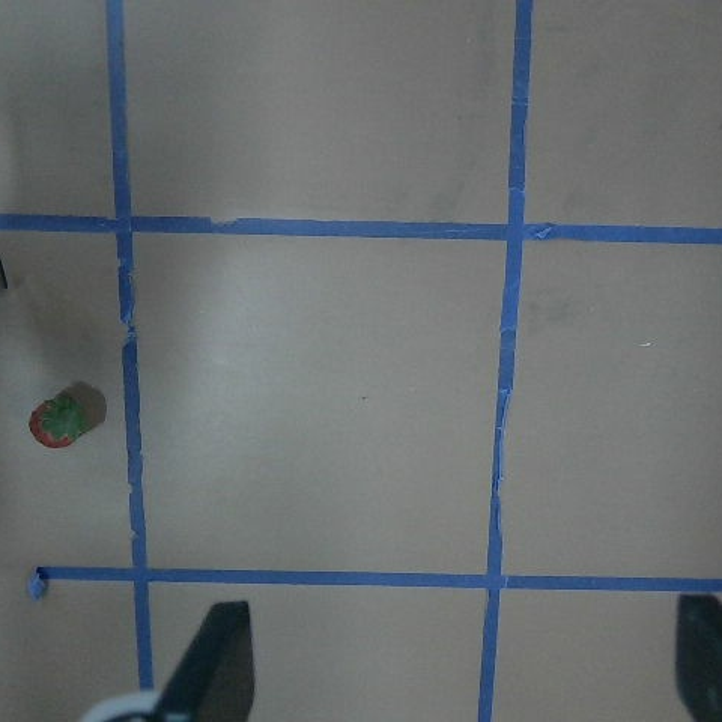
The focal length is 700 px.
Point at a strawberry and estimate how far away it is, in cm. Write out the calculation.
Position in the image: (59, 421)
Edges: (47, 401), (68, 444)
Size in the image = sqrt((68 - 47)**2 + (444 - 401)**2) = 48 px
Actual size ~ 3.0 cm
Depth = focal length * actual size / size in the image = 700 * 3.0 / 48 = 43.8 cm
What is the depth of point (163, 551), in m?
0.477
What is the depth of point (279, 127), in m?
0.426
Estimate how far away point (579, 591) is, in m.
0.486
